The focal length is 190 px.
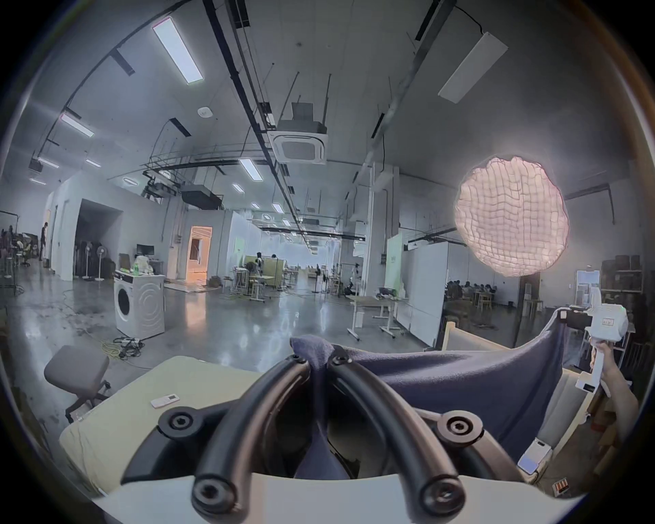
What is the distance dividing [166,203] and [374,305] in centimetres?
780.8

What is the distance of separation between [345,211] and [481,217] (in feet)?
23.83

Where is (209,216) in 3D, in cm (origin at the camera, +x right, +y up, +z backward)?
(-451.0, 177.8, -640.2)

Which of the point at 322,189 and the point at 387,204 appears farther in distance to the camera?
the point at 322,189

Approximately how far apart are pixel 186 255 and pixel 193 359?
22.635ft

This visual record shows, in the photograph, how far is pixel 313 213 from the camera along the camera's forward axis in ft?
26.06

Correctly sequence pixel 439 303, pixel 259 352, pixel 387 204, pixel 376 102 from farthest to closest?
pixel 387 204, pixel 376 102, pixel 439 303, pixel 259 352

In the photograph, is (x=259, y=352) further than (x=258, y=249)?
No

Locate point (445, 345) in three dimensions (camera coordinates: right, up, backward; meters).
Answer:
(0.881, -0.622, -1.199)

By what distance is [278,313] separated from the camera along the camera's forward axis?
4514 millimetres

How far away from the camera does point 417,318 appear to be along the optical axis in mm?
3452

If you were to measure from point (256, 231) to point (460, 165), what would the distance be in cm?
793.9

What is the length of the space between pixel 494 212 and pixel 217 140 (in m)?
7.01

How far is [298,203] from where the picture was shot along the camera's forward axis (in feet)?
25.76

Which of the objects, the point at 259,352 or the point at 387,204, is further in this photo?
the point at 387,204

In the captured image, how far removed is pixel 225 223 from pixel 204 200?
1.18 m

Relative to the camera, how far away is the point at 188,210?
6226 mm

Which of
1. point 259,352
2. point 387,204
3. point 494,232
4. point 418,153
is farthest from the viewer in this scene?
point 387,204

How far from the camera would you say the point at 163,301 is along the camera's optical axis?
78.59 inches

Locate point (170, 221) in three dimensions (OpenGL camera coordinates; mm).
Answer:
(-5767, 1528, -5461)

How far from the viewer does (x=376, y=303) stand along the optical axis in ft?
11.23

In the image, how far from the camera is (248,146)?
4407 mm

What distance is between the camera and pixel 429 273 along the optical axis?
10.356 ft
